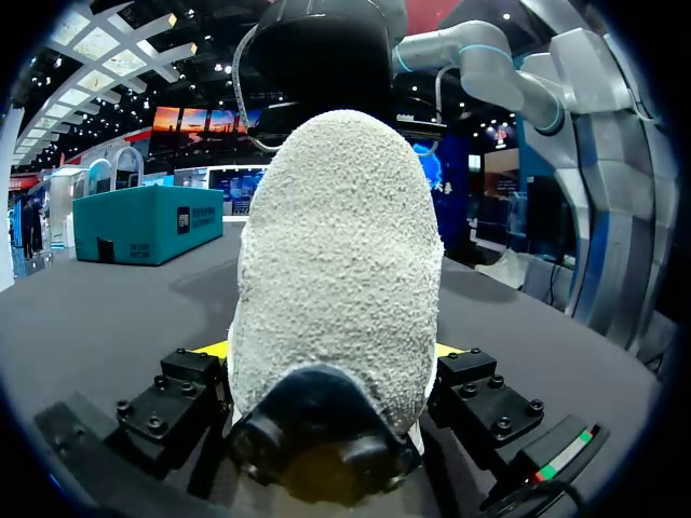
estimated depth of point <474, 172> - 442.9 cm
camera range to point <236, 128> - 465.9 cm
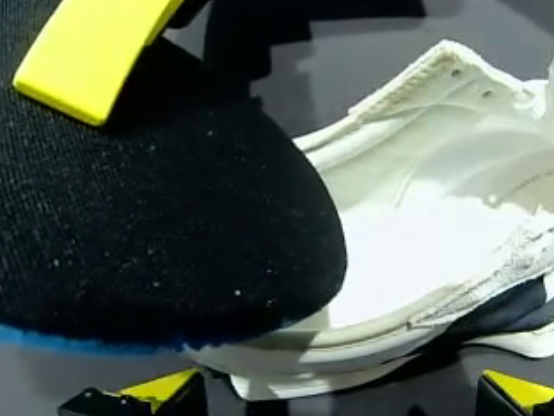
estimated depth of point <41, 264> - 4.6 cm
camera range to point <332, 393> - 16.8 cm
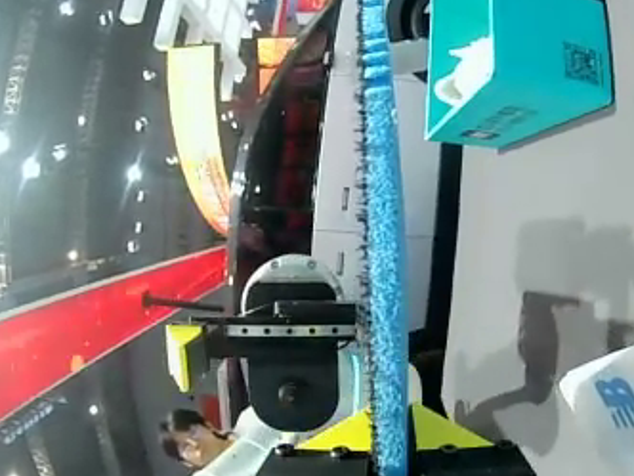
estimated depth of point <138, 463> - 552.4 cm
camera range to point <241, 46> - 602.9 cm
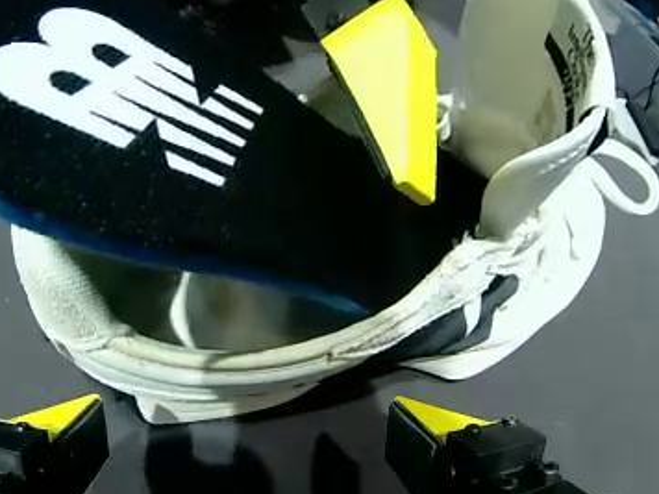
estimated depth of point <576, 258> - 17.5 cm
camera range to point <478, 365> - 18.6 cm
